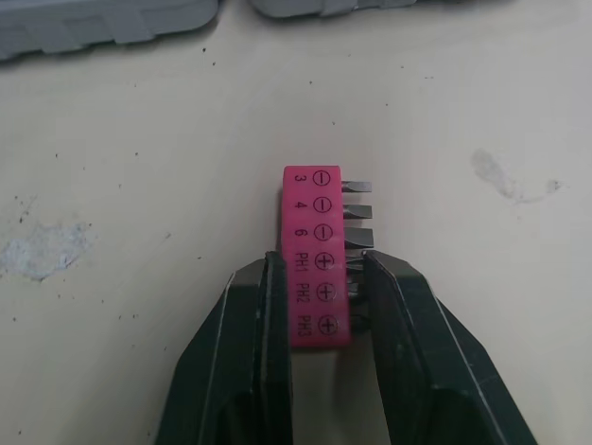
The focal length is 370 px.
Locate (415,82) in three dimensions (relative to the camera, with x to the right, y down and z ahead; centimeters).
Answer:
(3.9, -4.5, 11.9)

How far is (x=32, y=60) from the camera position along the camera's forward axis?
13.0cm

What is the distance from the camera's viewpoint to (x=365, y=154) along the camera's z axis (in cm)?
10.8

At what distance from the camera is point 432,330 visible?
6.4cm

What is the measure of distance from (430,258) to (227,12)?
112 millimetres

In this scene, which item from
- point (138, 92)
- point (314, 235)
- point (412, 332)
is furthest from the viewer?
point (138, 92)

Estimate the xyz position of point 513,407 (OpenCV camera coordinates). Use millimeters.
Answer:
(32, 28, 54)

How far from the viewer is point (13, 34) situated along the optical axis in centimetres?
11.9

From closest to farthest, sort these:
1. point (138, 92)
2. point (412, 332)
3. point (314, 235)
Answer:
1. point (412, 332)
2. point (314, 235)
3. point (138, 92)

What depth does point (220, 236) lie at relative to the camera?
10.1 centimetres

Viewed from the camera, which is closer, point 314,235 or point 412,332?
point 412,332

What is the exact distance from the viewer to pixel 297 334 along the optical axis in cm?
8.6

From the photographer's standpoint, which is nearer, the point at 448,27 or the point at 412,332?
the point at 412,332

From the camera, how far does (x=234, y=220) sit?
0.102 m

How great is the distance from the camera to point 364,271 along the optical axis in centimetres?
9.3

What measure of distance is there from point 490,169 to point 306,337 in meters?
0.074

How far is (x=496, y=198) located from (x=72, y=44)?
0.145m

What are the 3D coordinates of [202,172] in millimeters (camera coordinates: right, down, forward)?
(-28, -15, 110)

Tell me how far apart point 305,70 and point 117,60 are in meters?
0.065

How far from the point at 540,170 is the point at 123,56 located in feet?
0.462

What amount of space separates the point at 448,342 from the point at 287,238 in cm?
4.7

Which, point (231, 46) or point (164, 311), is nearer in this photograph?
point (164, 311)

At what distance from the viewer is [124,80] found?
12.4cm
